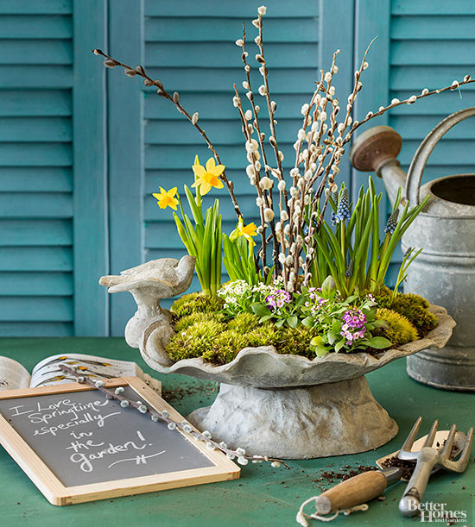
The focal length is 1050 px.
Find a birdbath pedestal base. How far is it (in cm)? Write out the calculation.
Location: (298, 419)
Edge pixels: (187, 417), (396, 424)
Size in the image = sqrt((396 - 187)**2 + (424 - 417)**2) = 209 px
True size ~ 27.0 cm
Distance from the camera = focal length * true size / size in the image = 1050 * 27.0 / 209 = 135.6 cm
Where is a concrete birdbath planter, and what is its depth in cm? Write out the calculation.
Location: (271, 380)
Edge pixels: (100, 282), (395, 432)
Size in the image = sqrt((395 - 100)**2 + (432 - 282)**2) = 331 px
True size ~ 42.7 cm
Distance from the camera = focal length * true size / size in the image = 1050 * 42.7 / 331 = 135.5 cm
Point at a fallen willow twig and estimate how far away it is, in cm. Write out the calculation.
Location: (172, 423)
Edge pixels: (60, 366), (289, 467)
Size in the image = sqrt((289 - 60)**2 + (467 - 366)**2) = 250 px
True size ~ 32.0 cm
Distance from the camera = focal length * true size / size in the image = 1050 * 32.0 / 250 = 134.4 cm
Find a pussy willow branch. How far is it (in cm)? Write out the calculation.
Location: (263, 153)
Edge pixels: (243, 23), (275, 275)
Size in the image = sqrt((275 - 243)**2 + (275 - 23)**2) = 254 px
True size ~ 33.3 cm
Distance from the camera = focal length * true size / size in the image = 1050 * 33.3 / 254 = 137.7 cm
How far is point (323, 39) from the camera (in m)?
1.952
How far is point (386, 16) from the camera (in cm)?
194.1
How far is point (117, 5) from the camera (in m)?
1.943
